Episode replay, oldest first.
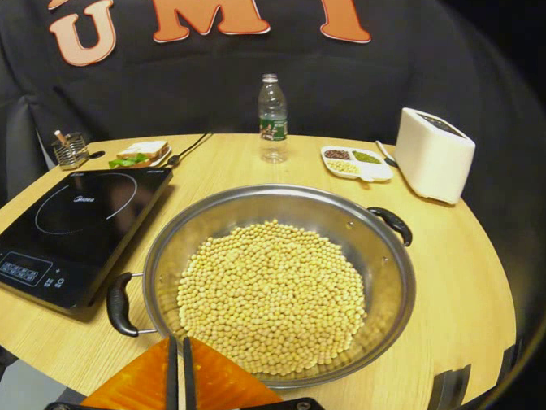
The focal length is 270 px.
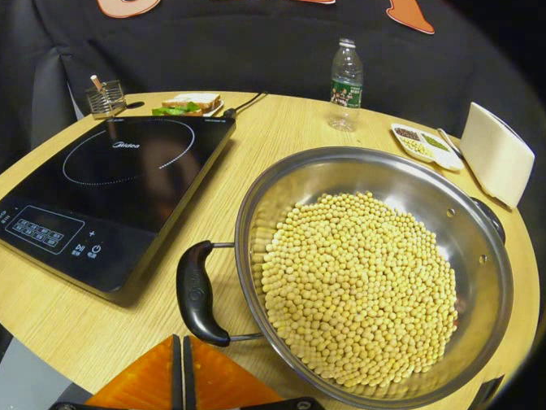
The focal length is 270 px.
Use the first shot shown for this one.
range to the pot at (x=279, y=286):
11.5 in.
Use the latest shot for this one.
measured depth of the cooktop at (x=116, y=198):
9.0 in.
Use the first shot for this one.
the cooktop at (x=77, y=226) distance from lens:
11.8 in.
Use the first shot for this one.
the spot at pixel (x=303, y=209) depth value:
14.0 in.
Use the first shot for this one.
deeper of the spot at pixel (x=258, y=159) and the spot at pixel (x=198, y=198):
The spot at pixel (x=258, y=159).
